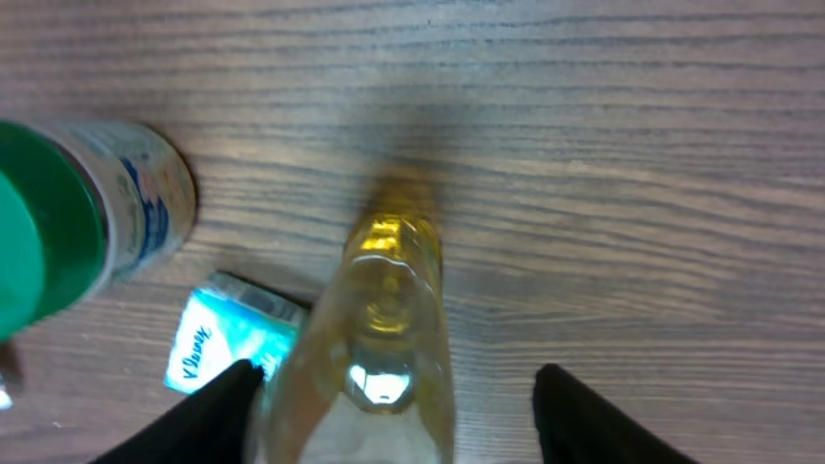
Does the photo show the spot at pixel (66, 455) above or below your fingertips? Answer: below
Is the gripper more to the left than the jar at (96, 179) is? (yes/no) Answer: no
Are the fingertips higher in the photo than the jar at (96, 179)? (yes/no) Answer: no
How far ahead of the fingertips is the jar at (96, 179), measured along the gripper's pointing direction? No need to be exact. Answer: roughly 0.06 m
